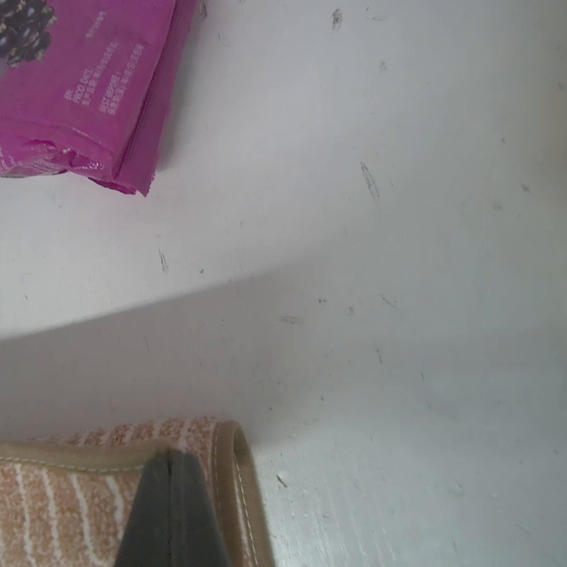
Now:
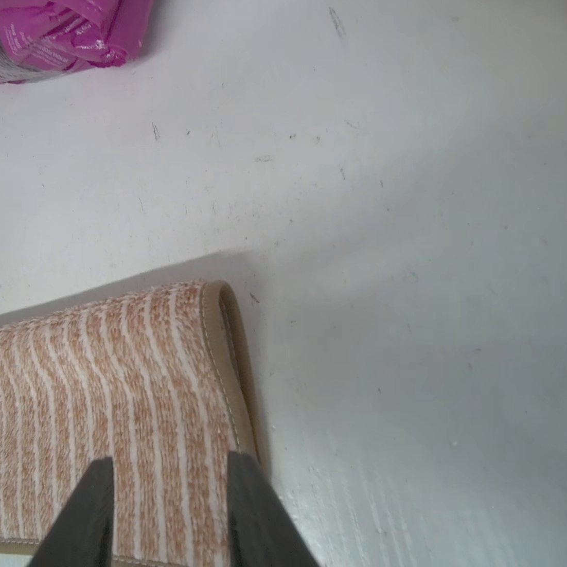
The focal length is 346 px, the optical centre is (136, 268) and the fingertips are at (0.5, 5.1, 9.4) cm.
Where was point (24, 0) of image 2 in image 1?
[16, 126]
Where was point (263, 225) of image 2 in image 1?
[290, 397]
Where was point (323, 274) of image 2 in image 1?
[358, 467]
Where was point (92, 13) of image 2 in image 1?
[103, 157]
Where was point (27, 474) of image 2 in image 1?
out of view
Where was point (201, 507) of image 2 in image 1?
out of view
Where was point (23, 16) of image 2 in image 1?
[14, 142]
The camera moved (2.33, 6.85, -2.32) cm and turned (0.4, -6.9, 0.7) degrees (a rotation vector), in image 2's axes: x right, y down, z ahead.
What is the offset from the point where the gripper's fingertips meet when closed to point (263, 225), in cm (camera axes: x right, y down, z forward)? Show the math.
Same point in image 1: (290, 397)
Lens distortion: small
Without the rotation = (290, 397) rotated by (-0.4, 6.9, -0.7) degrees = (345, 406)
Parallax in y = 406 - 225 = 181 px
Pixels from centre = 406 - 268 = 138 px
Depth = (focal length * move down - pixels from centre * move ahead) / parallax = (346 * 6.85 - 138 * (-2.32)) / 181 = (2370.1 - (-320.16)) / 181 = 2690.26 / 181 = 14.9 cm
Right of the camera = (x - centre x) * depth / focal length = (263 - 136) * 14.9 / 346 = 5.5 cm
Down from the camera = (y - centre y) * depth / focal length = (225 - 268) * 14.9 / 346 = -1.9 cm
Offset = (right, down, depth) - fingertips = (5.5, -1.9, 14.9) - (0.5, 5.1, 9.4) = (5.0, -7.0, 5.5) cm
Between the fingers? no
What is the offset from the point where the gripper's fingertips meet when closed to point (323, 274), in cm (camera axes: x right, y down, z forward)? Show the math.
Same point in image 1: (358, 467)
Lens distortion: small
Without the rotation = (358, 467) rotated by (-0.4, 6.9, -0.7) degrees = (426, 486)
Parallax in y = 486 - 274 = 212 px
Pixels from centre = 486 - 268 = 218 px
Depth = (focal length * move down - pixels from centre * move ahead) / parallax = (346 * 6.85 - 218 * (-2.32)) / 212 = (2370.1 - (-505.76)) / 212 = 2875.86 / 212 = 13.6 cm
Right of the camera = (x - centre x) * depth / focal length = (323 - 136) * 13.6 / 346 = 7.4 cm
Down from the camera = (y - centre y) * depth / focal length = (274 - 268) * 13.6 / 346 = 0.2 cm
Offset = (right, down, depth) - fingertips = (7.4, 0.2, 13.6) - (0.5, 5.1, 9.4) = (6.9, -4.9, 4.2) cm
Between the fingers? no
